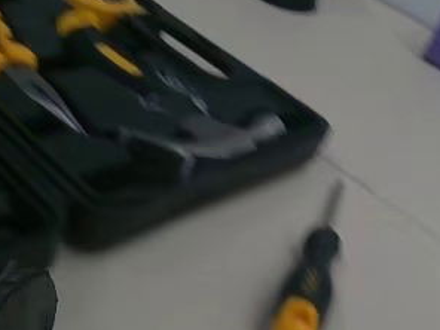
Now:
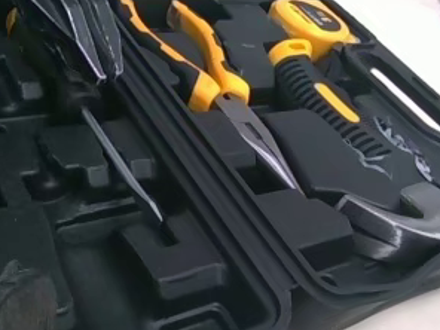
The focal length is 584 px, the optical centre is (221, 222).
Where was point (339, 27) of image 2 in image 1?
[125, 0]
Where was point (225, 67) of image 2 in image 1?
[10, 40]
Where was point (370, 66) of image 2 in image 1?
[157, 29]
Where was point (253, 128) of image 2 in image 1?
[37, 86]
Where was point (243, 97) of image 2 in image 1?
[29, 64]
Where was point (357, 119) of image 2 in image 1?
[138, 71]
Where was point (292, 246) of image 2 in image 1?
[69, 171]
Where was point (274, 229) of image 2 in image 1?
[53, 161]
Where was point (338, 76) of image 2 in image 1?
[123, 40]
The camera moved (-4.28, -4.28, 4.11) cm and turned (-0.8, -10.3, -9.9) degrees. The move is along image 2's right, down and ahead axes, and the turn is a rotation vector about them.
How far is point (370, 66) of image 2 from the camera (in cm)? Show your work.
In image 1: (157, 29)
Lens distortion: small
Corrected for the turn = (157, 29) rotated by (0.8, 10.3, 9.9) degrees = (297, 21)
Shift in x = 297 - 370 = -73 px
Pixels from centre = 297 - 221 = 76 px
Depth = (focal length * move right - pixels from centre * move ahead) / shift = (584 * (-4.28) - 76 * 4.11) / (-73) = (-2499.52 - 312.36) / (-73) = -2811.88 / (-73) = 38.5 cm
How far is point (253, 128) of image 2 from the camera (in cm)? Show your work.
In image 1: (37, 86)
Lens distortion: small
Corrected for the turn = (37, 86) rotated by (0.8, 10.3, 9.9) degrees = (172, 63)
Shift in x = 172 - 253 = -81 px
Pixels from centre = 172 - 221 = -49 px
Depth = (focal length * move right - pixels from centre * move ahead) / shift = (584 * (-4.28) - (-49) * 4.11) / (-81) = (-2499.52 - (-201.39)) / (-81) = -2298.13 / (-81) = 28.4 cm
